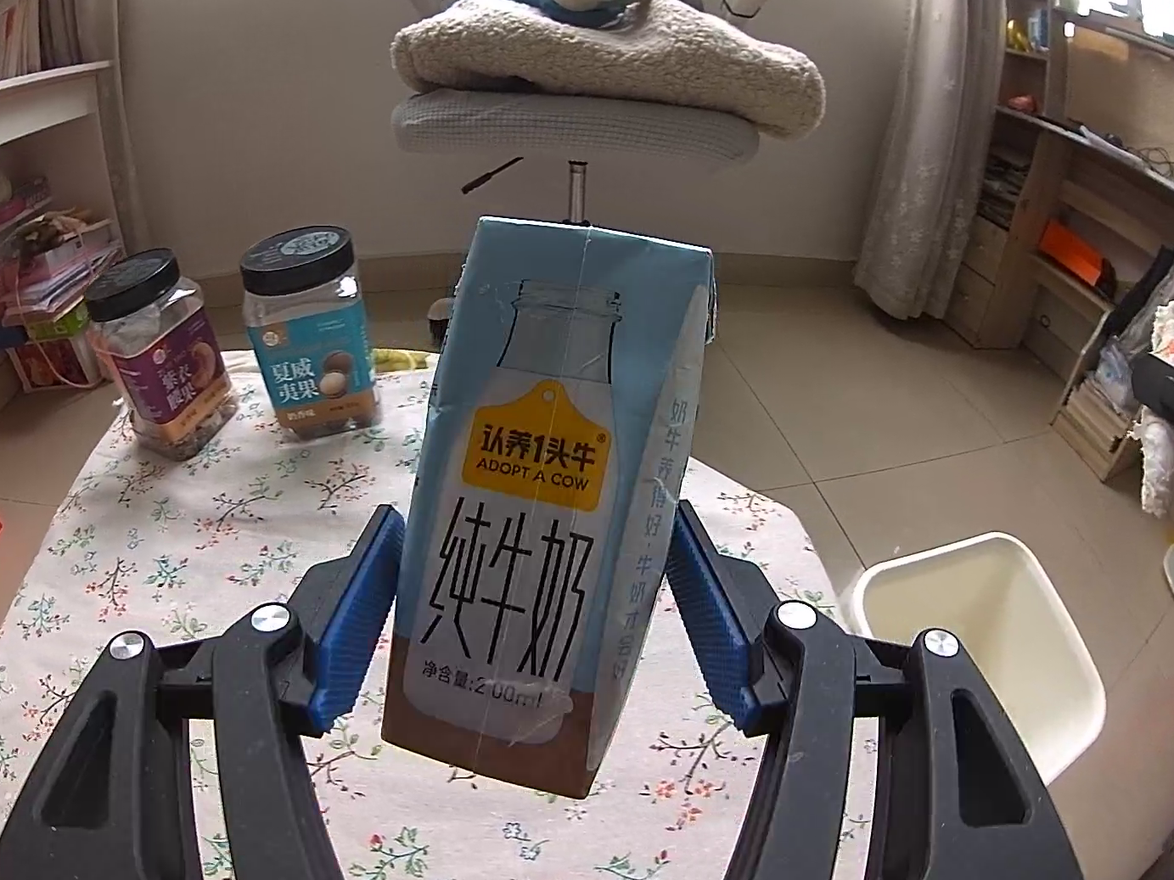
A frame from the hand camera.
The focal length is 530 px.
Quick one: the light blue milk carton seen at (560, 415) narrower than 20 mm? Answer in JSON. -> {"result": false}
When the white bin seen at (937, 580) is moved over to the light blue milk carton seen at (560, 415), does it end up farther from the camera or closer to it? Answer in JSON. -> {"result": "closer"}
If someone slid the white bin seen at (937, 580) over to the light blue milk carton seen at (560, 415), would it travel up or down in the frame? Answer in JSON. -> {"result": "up"}
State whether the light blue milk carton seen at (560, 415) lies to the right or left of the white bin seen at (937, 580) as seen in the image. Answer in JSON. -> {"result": "left"}
